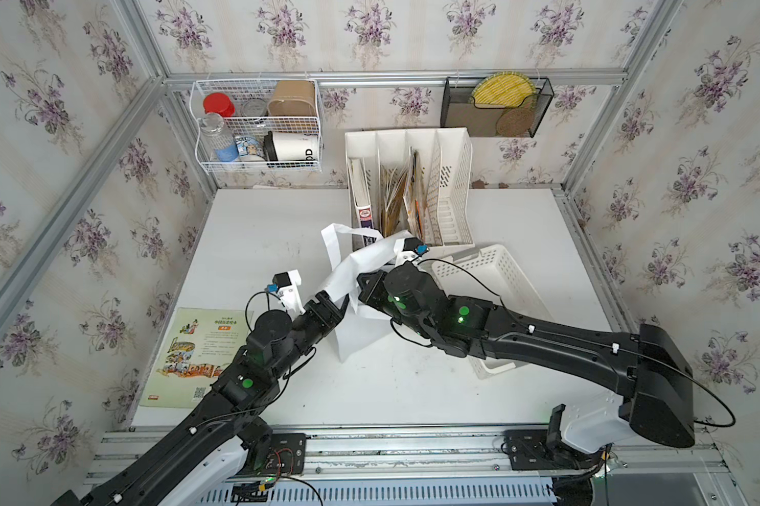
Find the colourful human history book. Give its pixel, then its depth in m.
(414, 184), 0.923 m
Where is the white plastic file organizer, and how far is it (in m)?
(418, 180), 0.902 m
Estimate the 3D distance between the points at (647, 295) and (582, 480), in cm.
48.2
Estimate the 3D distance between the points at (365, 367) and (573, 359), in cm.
51.4
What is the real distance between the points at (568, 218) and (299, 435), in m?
0.971
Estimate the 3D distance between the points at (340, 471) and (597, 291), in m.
0.775
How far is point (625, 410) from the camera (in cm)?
47.8
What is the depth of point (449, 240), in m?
1.076
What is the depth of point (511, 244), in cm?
108.3
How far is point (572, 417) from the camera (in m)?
0.619
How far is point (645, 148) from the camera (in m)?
0.946
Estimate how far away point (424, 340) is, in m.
0.882
